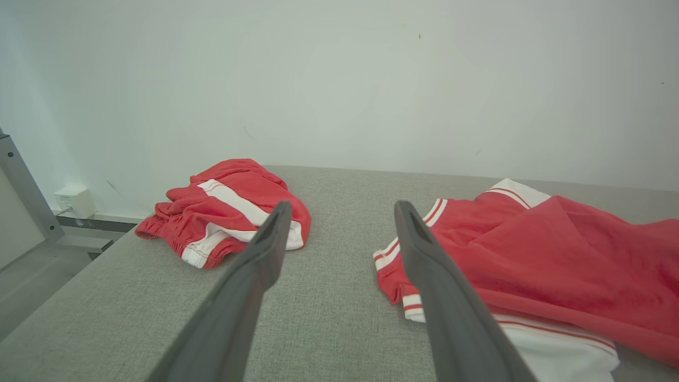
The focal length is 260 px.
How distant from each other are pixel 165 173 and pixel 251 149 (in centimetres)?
27.7

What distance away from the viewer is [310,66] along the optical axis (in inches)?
22.42

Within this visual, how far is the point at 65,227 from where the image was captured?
2.507ft

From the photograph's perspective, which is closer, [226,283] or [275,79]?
[226,283]

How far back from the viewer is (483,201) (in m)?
0.336

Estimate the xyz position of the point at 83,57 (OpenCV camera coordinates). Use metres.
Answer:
(-0.635, -0.359, 0.594)

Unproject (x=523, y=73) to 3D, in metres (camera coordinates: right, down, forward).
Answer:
(0.398, -0.279, 0.539)

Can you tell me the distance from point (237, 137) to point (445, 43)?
0.529 metres

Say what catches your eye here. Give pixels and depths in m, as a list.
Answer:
- white wall box [74,200]: 0.737 m

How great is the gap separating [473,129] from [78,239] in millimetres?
1080

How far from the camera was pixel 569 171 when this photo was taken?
0.624 m

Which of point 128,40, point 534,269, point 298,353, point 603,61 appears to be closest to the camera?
point 298,353

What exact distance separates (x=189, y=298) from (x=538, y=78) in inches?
29.18

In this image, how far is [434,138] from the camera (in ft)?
2.022

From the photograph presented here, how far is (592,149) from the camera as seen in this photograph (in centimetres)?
59.4

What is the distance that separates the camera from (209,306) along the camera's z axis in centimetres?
6.2

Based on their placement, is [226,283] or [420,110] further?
[420,110]

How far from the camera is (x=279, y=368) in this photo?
7.20 inches
